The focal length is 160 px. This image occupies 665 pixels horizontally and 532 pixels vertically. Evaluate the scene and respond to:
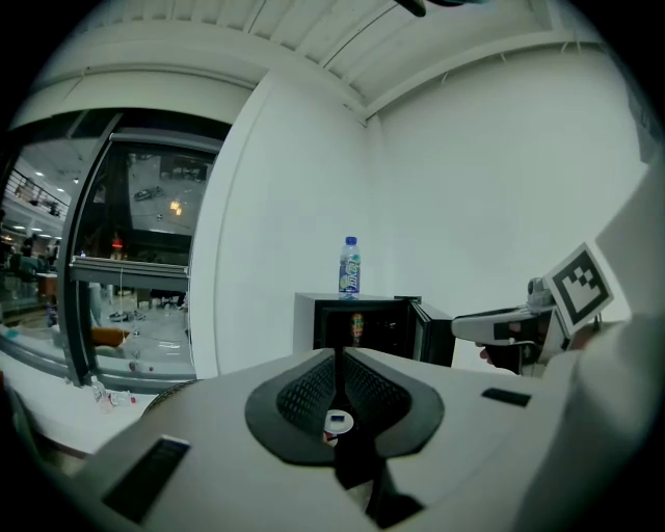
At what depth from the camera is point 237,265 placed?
0.597 metres

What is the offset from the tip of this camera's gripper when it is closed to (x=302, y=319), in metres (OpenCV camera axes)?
(-0.119, 0.130, 0.416)

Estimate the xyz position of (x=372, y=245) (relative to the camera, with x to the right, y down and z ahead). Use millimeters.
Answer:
(270, -153, 1097)

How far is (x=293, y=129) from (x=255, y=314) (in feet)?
3.530

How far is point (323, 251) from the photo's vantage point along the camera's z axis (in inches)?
33.55

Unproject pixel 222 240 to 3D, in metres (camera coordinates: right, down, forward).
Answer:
(-0.464, -0.110, 0.565)

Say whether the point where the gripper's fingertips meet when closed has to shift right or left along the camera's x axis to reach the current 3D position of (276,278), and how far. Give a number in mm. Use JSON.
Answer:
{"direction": "left", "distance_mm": 273}

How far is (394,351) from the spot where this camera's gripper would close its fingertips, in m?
0.560

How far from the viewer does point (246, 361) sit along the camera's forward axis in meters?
0.575

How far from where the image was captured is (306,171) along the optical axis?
2.670ft

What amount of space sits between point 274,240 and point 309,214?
0.793 feet

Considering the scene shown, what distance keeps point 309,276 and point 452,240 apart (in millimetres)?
806

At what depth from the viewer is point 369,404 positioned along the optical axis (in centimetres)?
7.2

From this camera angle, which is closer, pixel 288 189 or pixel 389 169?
pixel 288 189

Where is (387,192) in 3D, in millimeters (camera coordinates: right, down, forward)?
(384, -548, 1058)

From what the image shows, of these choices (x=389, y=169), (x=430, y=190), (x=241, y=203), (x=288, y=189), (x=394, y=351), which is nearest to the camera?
(x=394, y=351)

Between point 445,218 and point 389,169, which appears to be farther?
point 389,169

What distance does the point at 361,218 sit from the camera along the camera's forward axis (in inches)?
41.30

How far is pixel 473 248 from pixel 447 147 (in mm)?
699

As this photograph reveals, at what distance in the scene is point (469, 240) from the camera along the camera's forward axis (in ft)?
2.201

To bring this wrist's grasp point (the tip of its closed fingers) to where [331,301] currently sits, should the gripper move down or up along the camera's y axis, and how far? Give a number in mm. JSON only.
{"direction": "down", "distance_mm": 42}

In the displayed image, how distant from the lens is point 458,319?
6.79 inches

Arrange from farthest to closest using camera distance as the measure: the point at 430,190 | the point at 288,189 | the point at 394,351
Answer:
1. the point at 430,190
2. the point at 288,189
3. the point at 394,351

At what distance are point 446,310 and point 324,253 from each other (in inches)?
29.17

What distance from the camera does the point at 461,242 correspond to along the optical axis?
0.700m

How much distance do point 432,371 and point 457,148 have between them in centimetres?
125.2

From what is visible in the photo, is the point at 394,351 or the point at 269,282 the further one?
the point at 269,282
